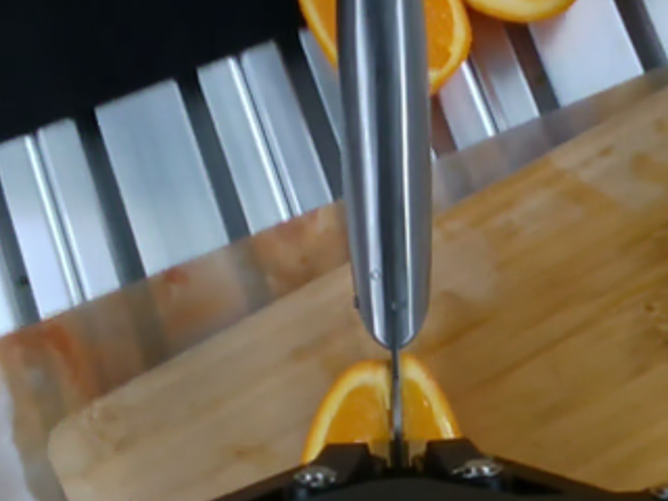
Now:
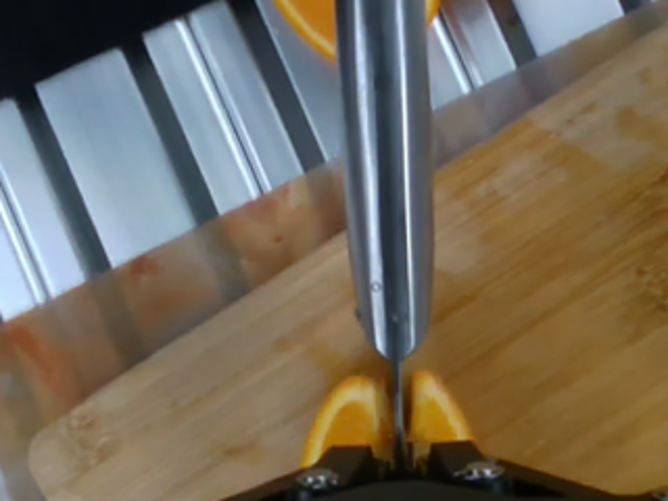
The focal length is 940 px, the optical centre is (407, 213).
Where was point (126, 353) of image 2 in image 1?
[150, 355]
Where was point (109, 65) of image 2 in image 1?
[164, 96]
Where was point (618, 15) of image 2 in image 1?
[638, 73]
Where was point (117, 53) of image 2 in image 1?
[173, 85]
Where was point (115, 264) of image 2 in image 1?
[150, 274]
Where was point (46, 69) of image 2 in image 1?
[106, 94]
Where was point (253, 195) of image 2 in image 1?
[284, 217]
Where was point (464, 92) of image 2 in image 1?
[489, 135]
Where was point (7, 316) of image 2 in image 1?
[44, 315]
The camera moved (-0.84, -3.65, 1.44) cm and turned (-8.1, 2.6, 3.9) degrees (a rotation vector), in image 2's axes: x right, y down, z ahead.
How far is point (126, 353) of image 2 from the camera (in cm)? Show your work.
In image 1: (150, 355)
Lens distortion: small
Corrected for the turn = (150, 355) rotated by (8.1, -2.6, -3.9) degrees = (113, 241)
Disparity in y = 241 - 353 = -112 px
Pixels from centre = 241 - 213 = 28 px
Depth = (focal length · move down - pixels from centre · move ahead) / disparity = (940 · (-3.65) - 28 · 1.44) / (-112) = (-3431 - 40.32) / (-112) = -3471.32 / (-112) = 31.0 cm
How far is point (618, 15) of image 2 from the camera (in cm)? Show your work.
In image 1: (638, 73)
Lens distortion: small
Corrected for the turn = (638, 73) rotated by (8.1, -2.6, -3.9) degrees = (585, -79)
Disparity in y = -79 - 15 = -94 px
Pixels from centre = -79 - 213 = -292 px
Depth = (focal length · move down - pixels from centre · move ahead) / disparity = (940 · (-3.65) - (-292) · 1.44) / (-94) = (-3431 - (-420.48)) / (-94) = -3010.52 / (-94) = 32.0 cm
